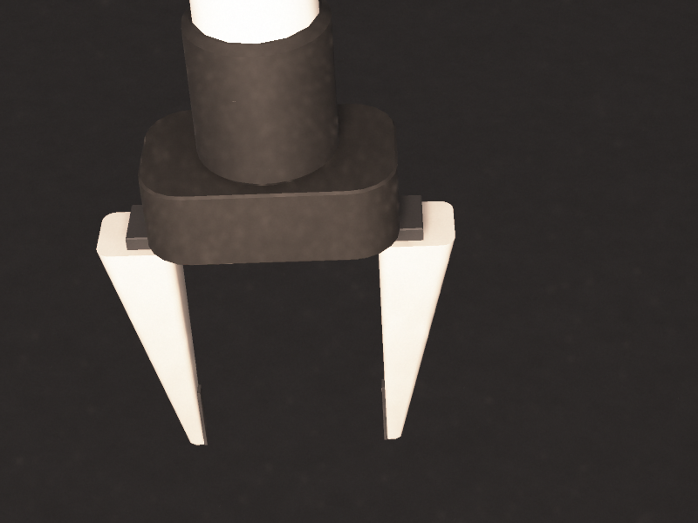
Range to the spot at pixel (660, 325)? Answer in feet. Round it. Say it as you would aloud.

Nine feet

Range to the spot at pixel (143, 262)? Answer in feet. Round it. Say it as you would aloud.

Two feet

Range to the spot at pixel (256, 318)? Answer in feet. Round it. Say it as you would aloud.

Nine feet

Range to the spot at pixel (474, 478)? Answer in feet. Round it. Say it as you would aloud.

Eight feet

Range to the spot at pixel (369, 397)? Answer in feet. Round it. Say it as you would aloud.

Eight feet

